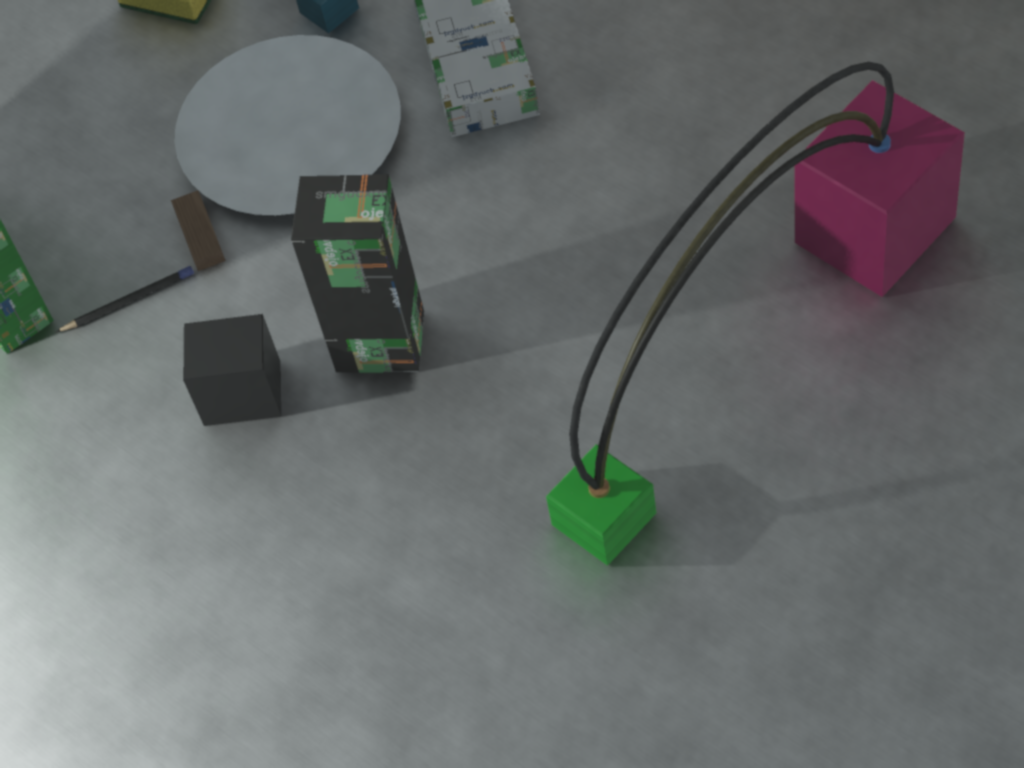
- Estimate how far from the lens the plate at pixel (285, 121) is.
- 2.03 m.
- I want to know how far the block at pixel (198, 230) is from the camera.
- 1.96 m.
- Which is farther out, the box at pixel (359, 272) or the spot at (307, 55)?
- The spot at (307, 55).
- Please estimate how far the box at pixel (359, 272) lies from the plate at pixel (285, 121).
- 0.34 m.
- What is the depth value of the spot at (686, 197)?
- 1.94 m.
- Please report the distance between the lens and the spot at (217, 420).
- 1.86 m.
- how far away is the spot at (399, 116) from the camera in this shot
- 2.01 m.
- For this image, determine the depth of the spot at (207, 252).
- 1.95 m.
